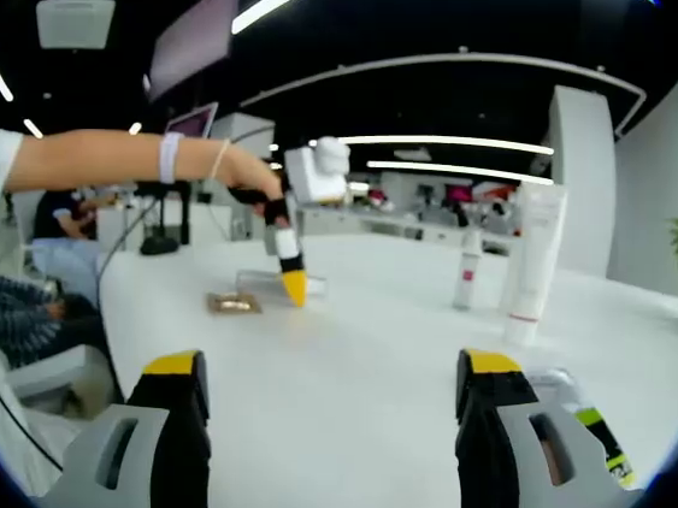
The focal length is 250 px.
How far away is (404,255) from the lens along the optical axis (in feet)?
2.44

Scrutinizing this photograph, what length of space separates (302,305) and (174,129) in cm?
89.6

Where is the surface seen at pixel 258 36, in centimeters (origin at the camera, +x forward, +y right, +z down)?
(209.8, -94.8, -256.7)

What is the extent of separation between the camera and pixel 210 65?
0.52m

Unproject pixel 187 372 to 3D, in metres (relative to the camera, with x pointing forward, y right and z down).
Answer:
(0.077, -0.057, 0.045)

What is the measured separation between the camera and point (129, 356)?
0.15 meters

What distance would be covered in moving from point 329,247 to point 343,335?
1.682 ft

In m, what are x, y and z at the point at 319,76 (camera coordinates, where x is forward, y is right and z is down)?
(2.864, -0.252, -2.408)

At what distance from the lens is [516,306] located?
0.762 ft

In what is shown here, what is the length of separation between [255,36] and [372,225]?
283.4 centimetres

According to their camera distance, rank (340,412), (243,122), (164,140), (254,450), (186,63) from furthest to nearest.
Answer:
(243,122) > (186,63) > (164,140) > (340,412) > (254,450)

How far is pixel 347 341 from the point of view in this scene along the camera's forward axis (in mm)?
245

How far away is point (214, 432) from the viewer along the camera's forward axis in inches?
4.30

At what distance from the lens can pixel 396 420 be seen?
14.0cm

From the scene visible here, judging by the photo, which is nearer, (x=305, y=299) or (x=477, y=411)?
(x=477, y=411)

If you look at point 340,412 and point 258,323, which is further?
point 258,323

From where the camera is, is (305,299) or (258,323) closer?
(258,323)

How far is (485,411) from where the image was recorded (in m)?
0.06

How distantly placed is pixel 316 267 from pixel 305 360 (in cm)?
31.4

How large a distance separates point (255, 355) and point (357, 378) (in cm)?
8.7

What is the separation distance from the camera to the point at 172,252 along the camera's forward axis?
482mm

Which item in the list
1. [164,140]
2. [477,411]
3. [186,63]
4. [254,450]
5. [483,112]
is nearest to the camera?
[477,411]

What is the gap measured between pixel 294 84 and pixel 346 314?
3.90 metres
